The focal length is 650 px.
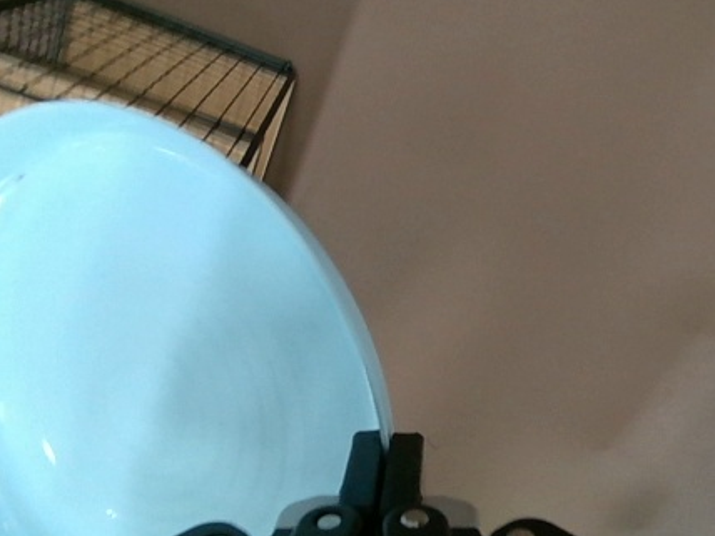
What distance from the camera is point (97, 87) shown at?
0.322 m

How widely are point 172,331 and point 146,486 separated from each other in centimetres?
5.5

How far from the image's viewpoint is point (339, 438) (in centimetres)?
17.3

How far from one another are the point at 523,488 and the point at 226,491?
1.844 ft

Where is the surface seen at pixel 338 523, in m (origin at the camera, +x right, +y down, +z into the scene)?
(-0.003, 0.046, 0.120)

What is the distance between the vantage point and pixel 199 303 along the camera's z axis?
18.2 centimetres

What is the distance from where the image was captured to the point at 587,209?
0.516 meters

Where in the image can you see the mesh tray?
(142, 62)

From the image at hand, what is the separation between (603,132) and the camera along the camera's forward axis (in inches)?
18.95

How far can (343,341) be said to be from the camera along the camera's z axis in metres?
0.164

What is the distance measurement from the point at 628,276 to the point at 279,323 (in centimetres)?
45.7

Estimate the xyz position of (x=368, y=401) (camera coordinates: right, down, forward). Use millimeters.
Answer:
(3, 33, 164)

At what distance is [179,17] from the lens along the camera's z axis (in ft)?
1.485

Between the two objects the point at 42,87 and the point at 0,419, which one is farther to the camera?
the point at 42,87

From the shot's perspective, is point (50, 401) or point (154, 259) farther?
point (50, 401)

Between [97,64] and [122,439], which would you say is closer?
[122,439]

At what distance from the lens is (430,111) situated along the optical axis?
1.572ft

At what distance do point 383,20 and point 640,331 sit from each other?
1.191 ft
